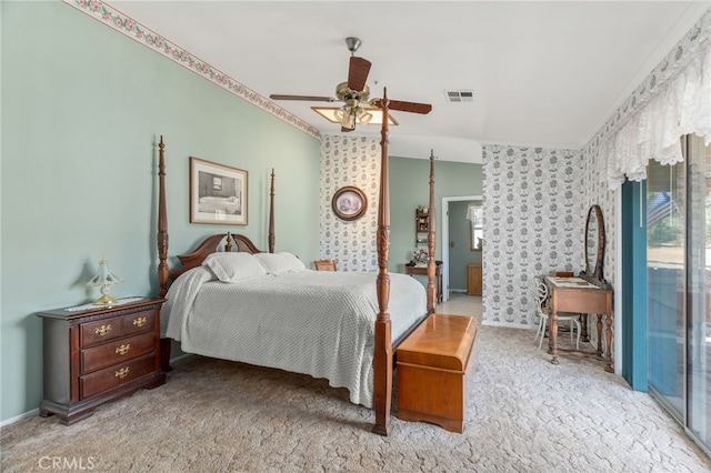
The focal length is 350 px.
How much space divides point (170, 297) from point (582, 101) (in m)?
4.22

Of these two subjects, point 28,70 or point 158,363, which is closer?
point 28,70

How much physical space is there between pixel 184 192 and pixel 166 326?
1325 mm

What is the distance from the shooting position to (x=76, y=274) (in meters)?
2.63

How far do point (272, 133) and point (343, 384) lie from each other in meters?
3.66

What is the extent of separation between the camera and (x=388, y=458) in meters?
2.03

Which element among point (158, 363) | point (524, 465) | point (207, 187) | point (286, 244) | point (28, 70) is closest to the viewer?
point (524, 465)

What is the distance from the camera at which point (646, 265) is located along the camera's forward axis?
298 centimetres

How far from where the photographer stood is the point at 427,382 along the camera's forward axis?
2.35 metres

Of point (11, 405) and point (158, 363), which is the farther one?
point (158, 363)

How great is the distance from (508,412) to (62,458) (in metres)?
2.81

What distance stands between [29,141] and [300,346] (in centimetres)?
230

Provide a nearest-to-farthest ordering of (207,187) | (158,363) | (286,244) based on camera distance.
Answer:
(158,363) → (207,187) → (286,244)

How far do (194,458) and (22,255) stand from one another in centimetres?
174

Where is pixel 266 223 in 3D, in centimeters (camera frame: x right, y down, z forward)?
(-123, -18, 485)

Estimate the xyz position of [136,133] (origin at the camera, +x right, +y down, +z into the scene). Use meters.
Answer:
(-1.91, -0.89, 3.07)

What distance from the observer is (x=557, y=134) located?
4426mm

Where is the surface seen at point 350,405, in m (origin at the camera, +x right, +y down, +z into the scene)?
(-0.04, 1.27, 2.66)

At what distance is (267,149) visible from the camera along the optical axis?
4.81m

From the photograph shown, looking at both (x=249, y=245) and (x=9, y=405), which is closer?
(x=9, y=405)

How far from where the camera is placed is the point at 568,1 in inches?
82.7

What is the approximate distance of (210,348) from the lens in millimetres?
2912

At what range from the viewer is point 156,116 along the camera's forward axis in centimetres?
326
